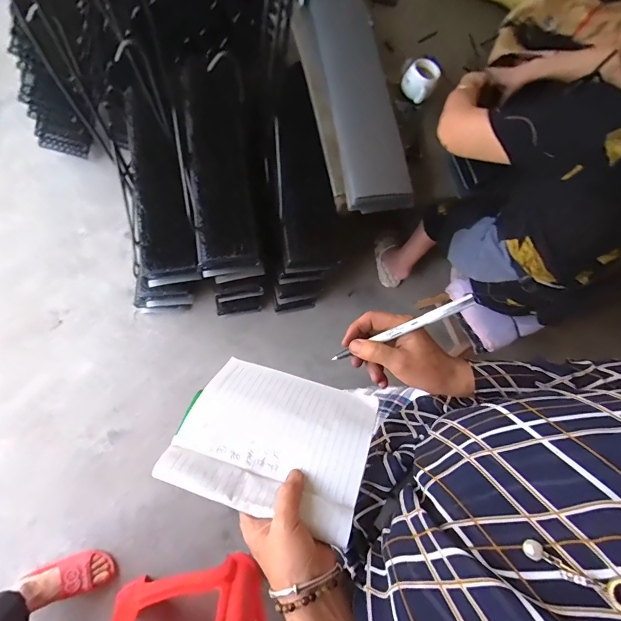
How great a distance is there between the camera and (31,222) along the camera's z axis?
4.353ft

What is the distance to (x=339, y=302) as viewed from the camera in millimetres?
1446

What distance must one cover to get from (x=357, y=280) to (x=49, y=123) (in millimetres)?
1224

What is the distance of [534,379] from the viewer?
0.389 meters

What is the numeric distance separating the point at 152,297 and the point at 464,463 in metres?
1.059

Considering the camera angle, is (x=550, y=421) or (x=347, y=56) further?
(x=347, y=56)

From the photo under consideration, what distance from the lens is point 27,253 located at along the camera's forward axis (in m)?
1.294

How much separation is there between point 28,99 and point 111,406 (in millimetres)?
1028

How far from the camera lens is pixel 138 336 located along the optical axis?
129.4cm

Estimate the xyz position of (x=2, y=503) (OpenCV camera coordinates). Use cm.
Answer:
(-91.3, 57.1, 112.8)

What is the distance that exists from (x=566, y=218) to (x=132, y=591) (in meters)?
1.900

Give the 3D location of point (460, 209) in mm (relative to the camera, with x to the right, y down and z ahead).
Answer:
(501, -336, 1271)

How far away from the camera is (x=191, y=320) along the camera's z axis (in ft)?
4.342

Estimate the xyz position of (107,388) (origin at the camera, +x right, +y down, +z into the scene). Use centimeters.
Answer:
(-64.8, 24.8, 121.5)

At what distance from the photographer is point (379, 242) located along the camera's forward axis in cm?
148.6

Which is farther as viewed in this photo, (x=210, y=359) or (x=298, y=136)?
(x=210, y=359)

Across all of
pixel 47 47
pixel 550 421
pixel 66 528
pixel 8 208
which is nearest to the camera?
pixel 550 421

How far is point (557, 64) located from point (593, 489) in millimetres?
1224

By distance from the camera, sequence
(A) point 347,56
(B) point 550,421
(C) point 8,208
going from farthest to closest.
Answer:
(C) point 8,208
(A) point 347,56
(B) point 550,421

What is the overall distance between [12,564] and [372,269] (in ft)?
4.781

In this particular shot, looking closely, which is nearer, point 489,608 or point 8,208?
point 489,608

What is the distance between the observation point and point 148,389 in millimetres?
1247

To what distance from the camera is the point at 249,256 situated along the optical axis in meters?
0.929
